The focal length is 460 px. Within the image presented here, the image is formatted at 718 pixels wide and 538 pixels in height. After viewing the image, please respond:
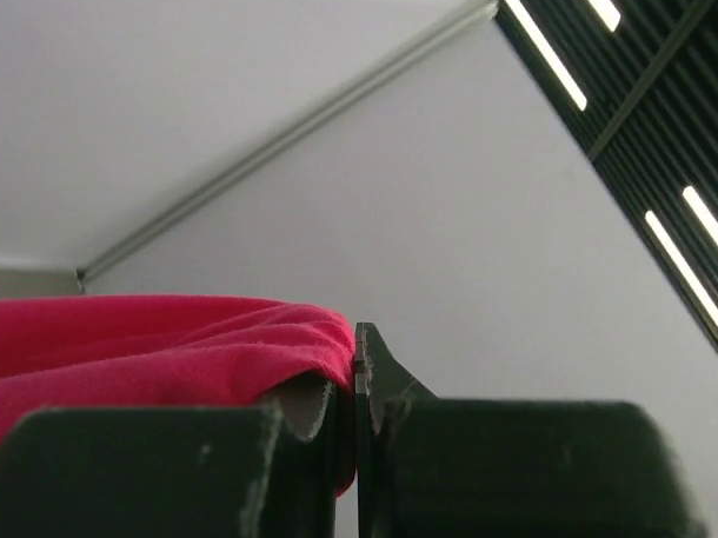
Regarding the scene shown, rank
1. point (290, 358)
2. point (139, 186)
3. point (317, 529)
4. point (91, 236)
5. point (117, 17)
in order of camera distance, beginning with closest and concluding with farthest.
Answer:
point (317, 529) < point (290, 358) < point (117, 17) < point (139, 186) < point (91, 236)

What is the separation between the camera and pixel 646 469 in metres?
0.031

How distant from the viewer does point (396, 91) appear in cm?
82.8

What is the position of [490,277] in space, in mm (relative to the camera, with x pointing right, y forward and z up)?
(216, 762, -14)

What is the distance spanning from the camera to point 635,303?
707 millimetres

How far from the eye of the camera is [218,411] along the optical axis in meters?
0.034

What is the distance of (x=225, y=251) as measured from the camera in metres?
0.890

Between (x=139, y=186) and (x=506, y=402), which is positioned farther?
(x=139, y=186)

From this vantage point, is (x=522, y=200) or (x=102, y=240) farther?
(x=102, y=240)

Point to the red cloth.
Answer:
(150, 350)

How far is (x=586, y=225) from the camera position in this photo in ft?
2.397

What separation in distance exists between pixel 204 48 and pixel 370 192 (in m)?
0.352

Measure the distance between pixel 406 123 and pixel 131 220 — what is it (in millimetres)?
551

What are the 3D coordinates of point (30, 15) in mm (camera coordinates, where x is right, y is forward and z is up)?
(-318, 443, 244)

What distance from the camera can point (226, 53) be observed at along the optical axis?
2.016ft

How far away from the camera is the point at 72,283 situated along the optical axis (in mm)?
914

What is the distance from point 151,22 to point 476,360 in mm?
649

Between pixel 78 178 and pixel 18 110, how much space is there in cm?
17.2
